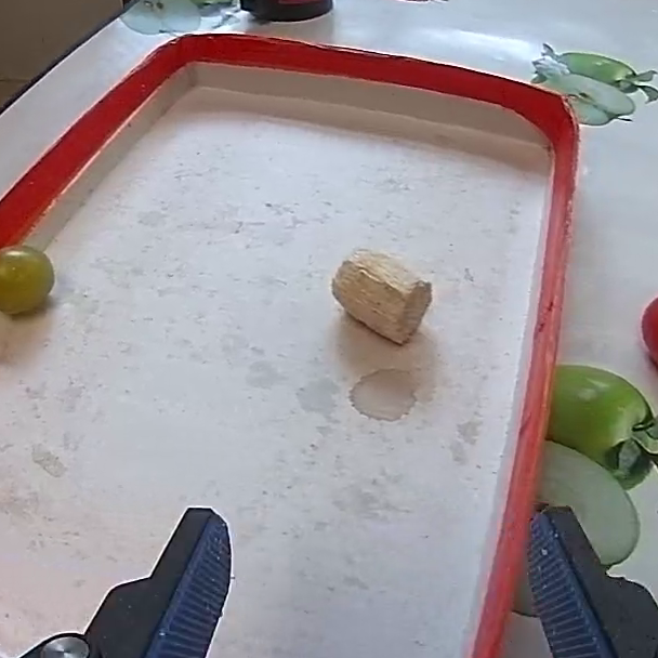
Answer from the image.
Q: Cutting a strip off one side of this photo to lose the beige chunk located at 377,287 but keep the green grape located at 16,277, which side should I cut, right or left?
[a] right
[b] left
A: a
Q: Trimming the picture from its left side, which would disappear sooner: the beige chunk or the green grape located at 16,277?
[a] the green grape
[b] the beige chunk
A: a
